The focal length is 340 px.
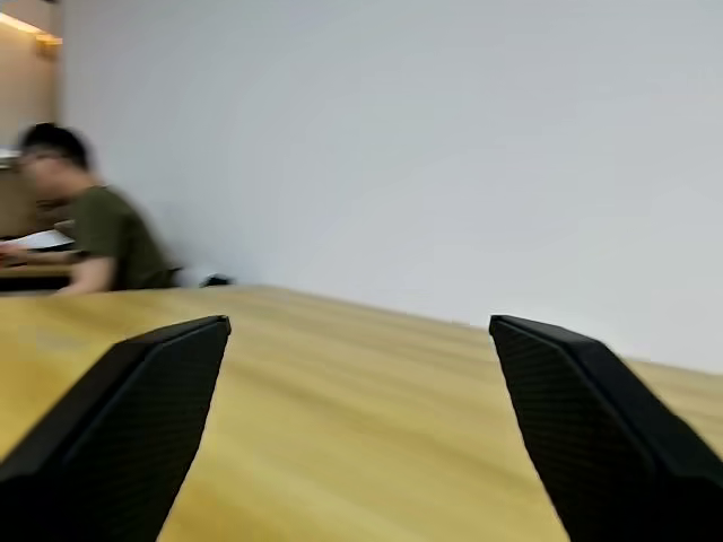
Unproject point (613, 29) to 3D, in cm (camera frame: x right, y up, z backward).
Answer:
(43.1, 44.9, -57.7)

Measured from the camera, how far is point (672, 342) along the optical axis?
601 millimetres

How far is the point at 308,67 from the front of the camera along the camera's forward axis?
0.898m

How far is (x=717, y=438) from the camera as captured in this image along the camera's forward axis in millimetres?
370

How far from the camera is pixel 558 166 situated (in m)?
0.655

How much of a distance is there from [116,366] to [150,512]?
0.094 feet

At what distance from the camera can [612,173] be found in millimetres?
613

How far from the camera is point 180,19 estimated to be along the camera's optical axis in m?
1.102

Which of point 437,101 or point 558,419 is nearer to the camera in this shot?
point 558,419

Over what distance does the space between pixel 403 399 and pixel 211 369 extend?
35.5cm

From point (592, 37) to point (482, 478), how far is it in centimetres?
74.0

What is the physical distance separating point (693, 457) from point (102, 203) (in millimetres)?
1220

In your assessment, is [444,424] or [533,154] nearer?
[444,424]

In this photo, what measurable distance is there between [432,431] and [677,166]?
0.611 meters

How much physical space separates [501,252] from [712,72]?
16.69 inches

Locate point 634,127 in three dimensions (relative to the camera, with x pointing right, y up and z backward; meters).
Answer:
(0.468, 0.284, -0.587)

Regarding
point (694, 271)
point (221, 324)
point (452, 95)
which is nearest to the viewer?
point (221, 324)

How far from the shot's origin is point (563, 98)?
0.633 metres

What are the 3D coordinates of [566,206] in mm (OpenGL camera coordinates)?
(391, 165, -658)

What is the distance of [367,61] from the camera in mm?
814

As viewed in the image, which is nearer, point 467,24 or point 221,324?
point 221,324

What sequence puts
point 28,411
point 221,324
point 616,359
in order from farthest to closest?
point 28,411, point 221,324, point 616,359

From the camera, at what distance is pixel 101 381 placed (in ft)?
0.198
